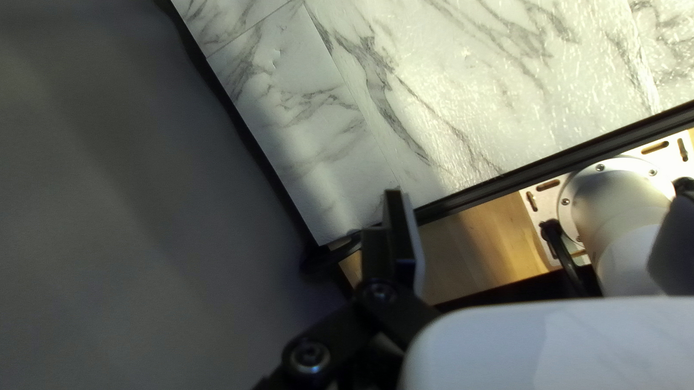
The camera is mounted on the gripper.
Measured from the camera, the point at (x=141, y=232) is 446 mm away.
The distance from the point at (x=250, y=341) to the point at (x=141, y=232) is 180 mm.
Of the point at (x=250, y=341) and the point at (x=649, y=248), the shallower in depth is the point at (x=649, y=248).
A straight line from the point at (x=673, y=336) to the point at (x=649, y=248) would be 88 mm long.
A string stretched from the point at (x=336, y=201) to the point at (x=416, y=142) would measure 143 mm.
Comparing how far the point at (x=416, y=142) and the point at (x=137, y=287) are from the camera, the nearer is the point at (x=137, y=287).
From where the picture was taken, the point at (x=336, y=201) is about 637 mm away.
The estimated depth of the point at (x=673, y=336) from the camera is 75 mm.
